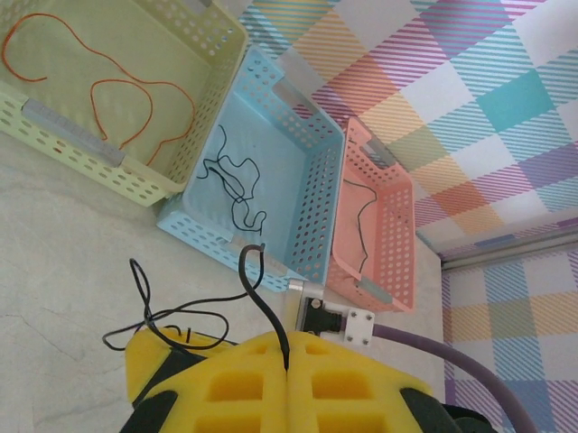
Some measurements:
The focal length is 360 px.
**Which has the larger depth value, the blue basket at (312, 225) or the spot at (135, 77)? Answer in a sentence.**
The blue basket at (312, 225), it's more distant.

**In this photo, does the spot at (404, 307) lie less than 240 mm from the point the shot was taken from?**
no

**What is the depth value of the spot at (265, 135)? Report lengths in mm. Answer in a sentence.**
I'd estimate 575 mm.

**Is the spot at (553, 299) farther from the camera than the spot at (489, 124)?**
yes

